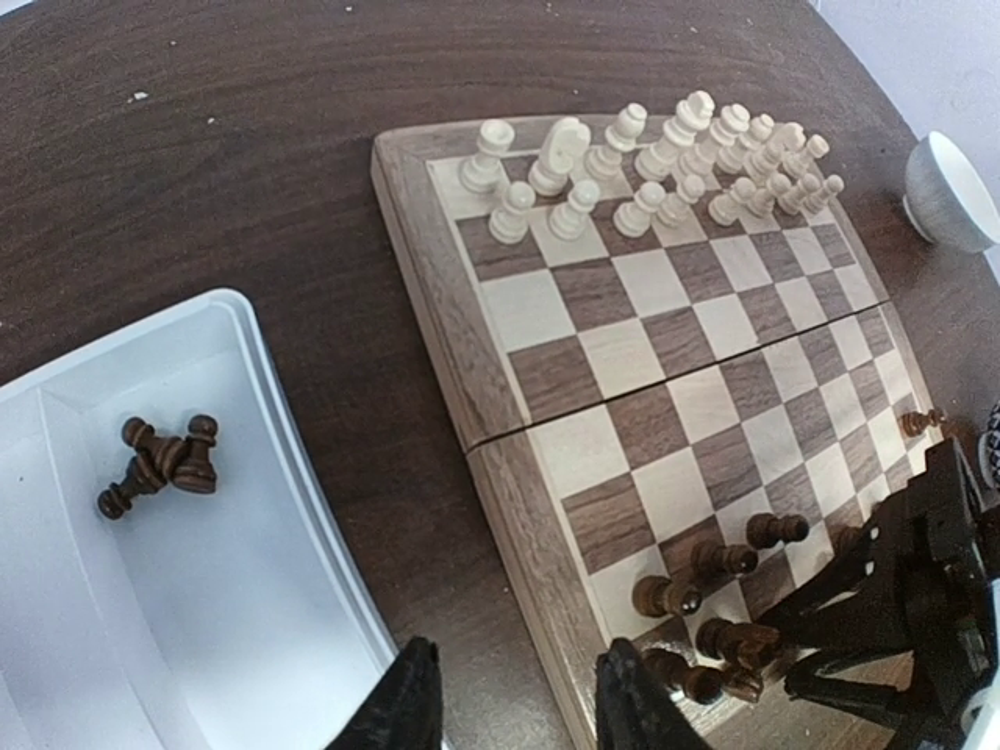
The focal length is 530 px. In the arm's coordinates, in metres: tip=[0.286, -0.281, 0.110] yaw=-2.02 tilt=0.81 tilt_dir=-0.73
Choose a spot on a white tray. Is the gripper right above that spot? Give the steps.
White tray: at (203, 621)
Where the gripper would land: (445, 618)
Offset right in the picture ~ -0.090 m
Offset up in the picture ~ -0.008 m
Picture right, in the arm's axes = (cos(yaw), sin(yaw)) = (cos(-2.02), sin(-2.02)) = (-0.434, -0.901)
Picture up, in the arm's axes = (-sin(yaw), cos(yaw)) = (0.901, -0.434)
Move = offset right * picture right + offset up * picture up = -0.090 * (-0.434, -0.901) + (-0.008) * (0.901, -0.434) = (0.032, 0.085) m
Target = tip + move = (0.286, -0.281) + (0.032, 0.085) = (0.318, -0.196) m
Distance to move = sqrt(0.032**2 + 0.085**2) = 0.091 m
Lined up (within 0.02 m)? 0.091 >= 0.02, so no
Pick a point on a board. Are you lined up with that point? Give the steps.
Board: at (664, 386)
Where the gripper would land: (445, 618)
Offset right in the picture ~ 0.082 m
Offset up in the picture ~ 0.091 m
Picture right, in the arm's axes = (cos(yaw), sin(yaw)) = (cos(-2.02), sin(-2.02)) = (-0.434, -0.901)
Picture up, in the arm's axes = (-sin(yaw), cos(yaw)) = (0.901, -0.434)
Move = offset right * picture right + offset up * picture up = 0.082 * (-0.434, -0.901) + 0.091 * (0.901, -0.434) = (0.046, -0.113) m
Target = tip + move = (0.286, -0.281) + (0.046, -0.113) = (0.332, -0.394) m
Distance to move = sqrt(0.046**2 + (-0.113)**2) = 0.122 m
Lined up (within 0.02 m)? 0.122 >= 0.02, so no
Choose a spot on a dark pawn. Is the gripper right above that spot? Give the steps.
Dark pawn: at (196, 472)
Where the gripper would land: (445, 618)
Offset right in the picture ~ -0.093 m
Offset up in the picture ~ 0.044 m
Picture right, in the arm's axes = (cos(yaw), sin(yaw)) = (cos(-2.02), sin(-2.02)) = (-0.434, -0.901)
Picture up, in the arm's axes = (-sin(yaw), cos(yaw)) = (0.901, -0.434)
Move = offset right * picture right + offset up * picture up = -0.093 * (-0.434, -0.901) + 0.044 * (0.901, -0.434) = (0.080, 0.065) m
Target = tip + move = (0.286, -0.281) + (0.080, 0.065) = (0.366, -0.216) m
Distance to move = sqrt(0.080**2 + 0.065**2) = 0.103 m
Lined up (within 0.02 m)? 0.103 >= 0.02, so no
